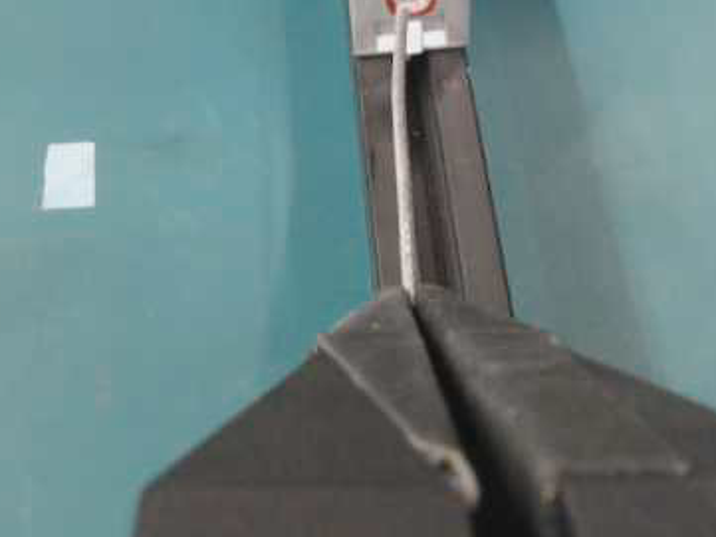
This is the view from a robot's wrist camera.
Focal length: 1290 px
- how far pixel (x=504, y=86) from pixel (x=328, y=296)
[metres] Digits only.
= 0.066
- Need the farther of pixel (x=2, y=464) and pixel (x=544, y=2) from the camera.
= pixel (x=544, y=2)
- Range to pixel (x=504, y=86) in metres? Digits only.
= 0.277
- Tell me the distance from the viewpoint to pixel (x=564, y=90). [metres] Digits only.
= 0.275
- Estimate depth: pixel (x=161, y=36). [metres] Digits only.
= 0.290
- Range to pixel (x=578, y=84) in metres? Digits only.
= 0.276
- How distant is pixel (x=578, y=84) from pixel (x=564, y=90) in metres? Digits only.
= 0.003
